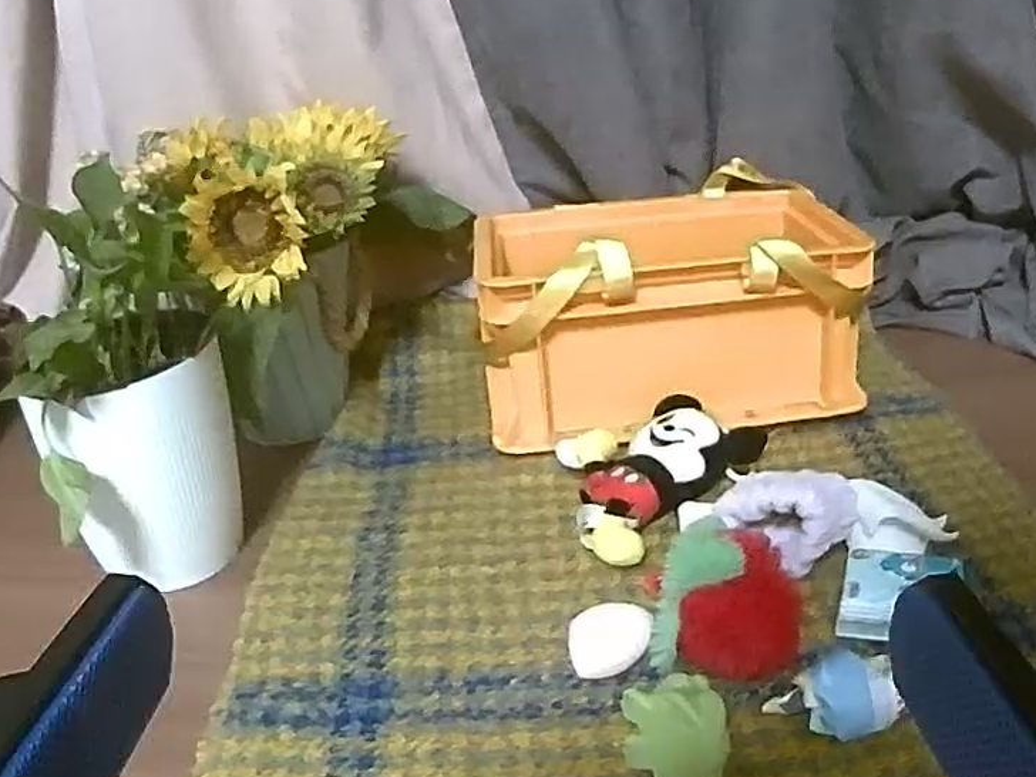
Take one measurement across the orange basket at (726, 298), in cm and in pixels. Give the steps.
Real size ≈ 28.1 cm
Opposite edges: (480, 325), (871, 278)
Size in the image = √((871 − 480)² + (325 − 278)²) = 394 px
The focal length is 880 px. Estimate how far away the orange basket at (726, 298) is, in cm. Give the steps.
Depth = focal length × real size ÷ size in the image = 880 × 28.1 ÷ 394 = 62.8 cm
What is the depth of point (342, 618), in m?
0.482
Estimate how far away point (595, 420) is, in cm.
64.0
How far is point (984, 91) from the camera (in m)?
0.682
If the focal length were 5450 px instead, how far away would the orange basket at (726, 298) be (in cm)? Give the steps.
Depth = focal length × real size ÷ size in the image = 5450 × 28.1 ÷ 394 = 388.7 cm
